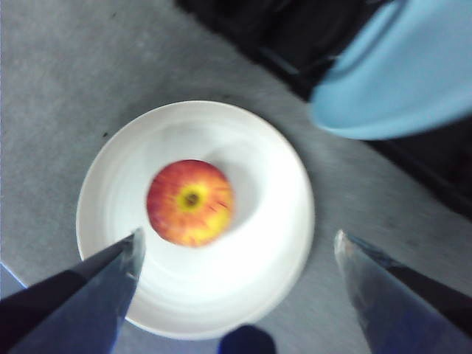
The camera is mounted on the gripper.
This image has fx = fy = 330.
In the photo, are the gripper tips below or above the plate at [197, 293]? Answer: Above.
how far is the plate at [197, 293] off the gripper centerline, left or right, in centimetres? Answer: 3.8 centimetres left.
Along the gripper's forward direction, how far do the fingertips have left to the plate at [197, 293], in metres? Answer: 0.117 metres.
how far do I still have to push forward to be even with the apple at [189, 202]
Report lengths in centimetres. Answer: 10.1 centimetres.
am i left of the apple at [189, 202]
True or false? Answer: False.
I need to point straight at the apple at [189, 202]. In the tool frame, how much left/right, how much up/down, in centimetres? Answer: 3.8 centimetres left, 3.2 centimetres down.
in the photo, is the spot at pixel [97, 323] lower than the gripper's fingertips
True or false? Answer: True.
